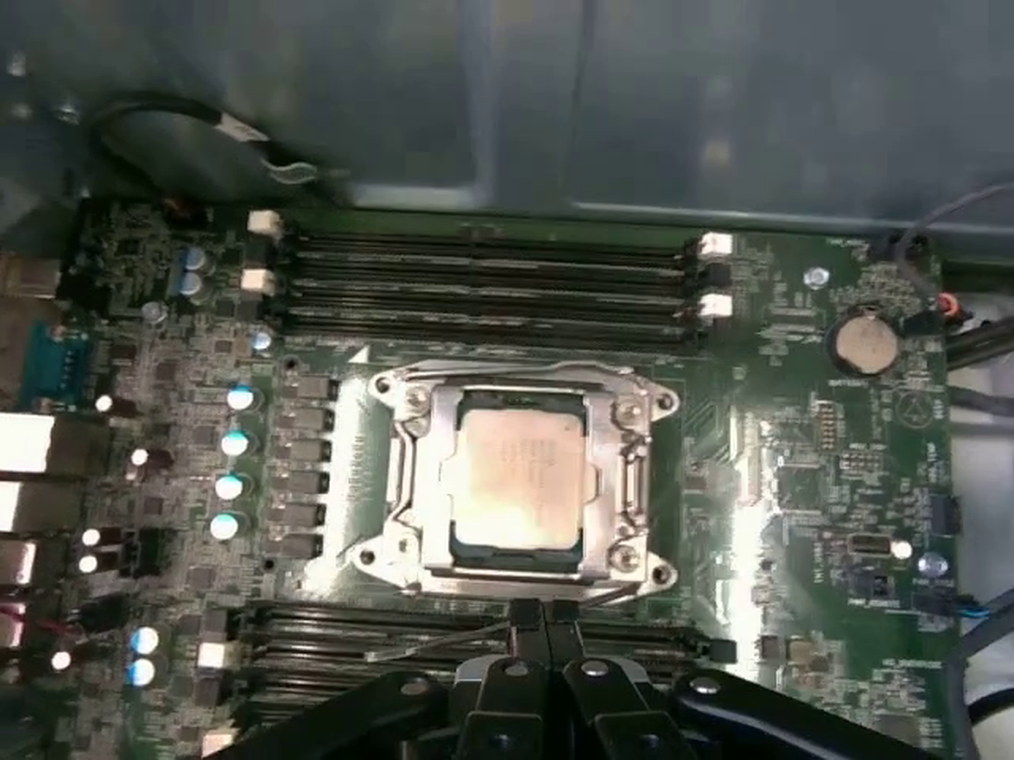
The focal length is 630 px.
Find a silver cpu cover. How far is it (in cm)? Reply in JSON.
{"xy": [518, 474], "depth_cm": 19.8}
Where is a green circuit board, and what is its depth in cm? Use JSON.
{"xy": [789, 459], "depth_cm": 20.6}
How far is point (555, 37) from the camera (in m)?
0.137
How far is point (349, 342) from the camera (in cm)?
21.4
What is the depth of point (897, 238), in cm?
21.4
